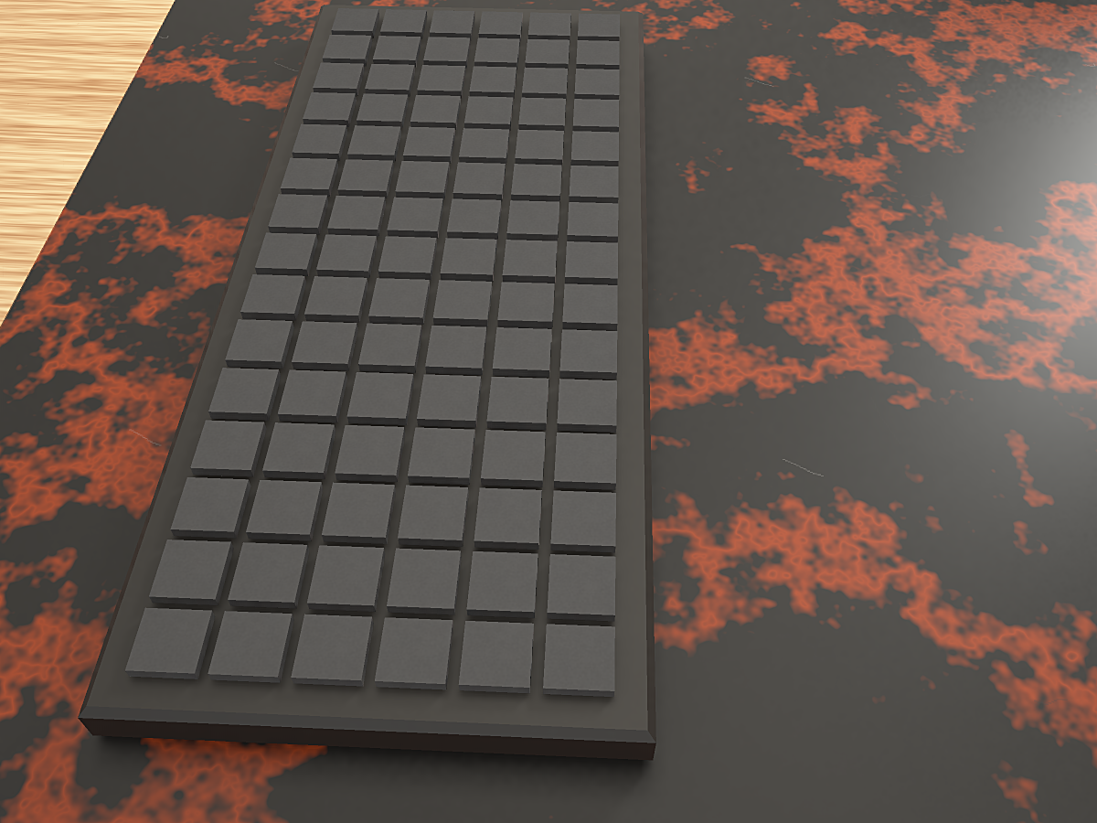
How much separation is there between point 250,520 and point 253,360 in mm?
55

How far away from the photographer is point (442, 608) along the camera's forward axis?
25.1 cm

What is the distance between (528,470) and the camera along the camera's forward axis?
0.28 metres

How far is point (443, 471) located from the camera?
27.6 cm

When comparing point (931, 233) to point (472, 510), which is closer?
point (472, 510)

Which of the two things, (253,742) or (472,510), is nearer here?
(253,742)

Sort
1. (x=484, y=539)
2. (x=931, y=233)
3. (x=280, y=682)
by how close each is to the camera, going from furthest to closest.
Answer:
(x=931, y=233), (x=484, y=539), (x=280, y=682)

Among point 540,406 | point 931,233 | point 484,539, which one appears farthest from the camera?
point 931,233

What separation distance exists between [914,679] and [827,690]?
0.02 m

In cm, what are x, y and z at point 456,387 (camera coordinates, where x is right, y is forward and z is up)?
(-2.5, 29.4, 0.7)

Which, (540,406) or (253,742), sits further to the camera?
(540,406)

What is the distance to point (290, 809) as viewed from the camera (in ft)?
0.78

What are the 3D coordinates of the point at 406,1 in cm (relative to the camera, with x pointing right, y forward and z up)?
(-6.1, 45.5, 17.5)

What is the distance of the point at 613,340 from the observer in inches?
12.02

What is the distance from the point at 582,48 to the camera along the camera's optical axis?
1.316ft

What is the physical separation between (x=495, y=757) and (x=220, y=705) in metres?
0.06

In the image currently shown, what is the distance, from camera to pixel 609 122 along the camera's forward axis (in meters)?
0.37

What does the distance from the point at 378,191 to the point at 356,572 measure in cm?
14.4

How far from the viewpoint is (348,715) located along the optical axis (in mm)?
237

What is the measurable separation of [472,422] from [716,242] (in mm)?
120

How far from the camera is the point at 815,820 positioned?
0.775 feet

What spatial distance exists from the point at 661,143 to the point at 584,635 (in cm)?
21.2

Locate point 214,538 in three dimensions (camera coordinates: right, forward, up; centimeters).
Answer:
(-8.4, 26.7, -3.2)
